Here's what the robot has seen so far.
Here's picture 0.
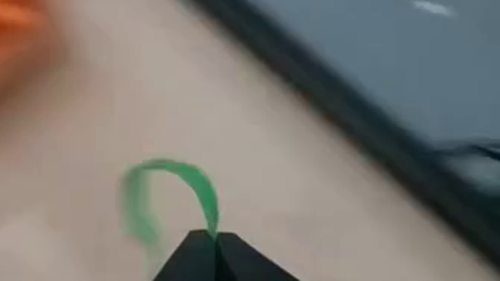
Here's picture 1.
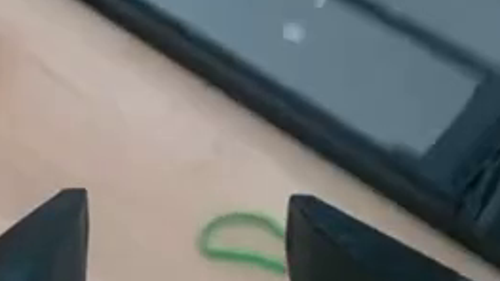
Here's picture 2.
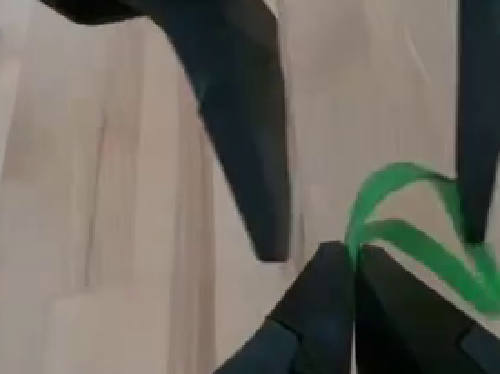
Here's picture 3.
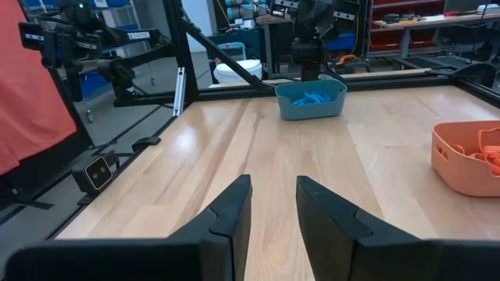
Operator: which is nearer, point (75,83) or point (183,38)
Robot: Point (75,83)
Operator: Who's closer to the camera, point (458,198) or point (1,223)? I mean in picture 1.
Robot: Point (1,223)
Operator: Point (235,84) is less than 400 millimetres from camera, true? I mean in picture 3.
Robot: No
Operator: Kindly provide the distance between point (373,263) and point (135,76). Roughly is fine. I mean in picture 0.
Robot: 168 millimetres
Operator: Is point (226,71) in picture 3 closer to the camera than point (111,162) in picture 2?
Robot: No
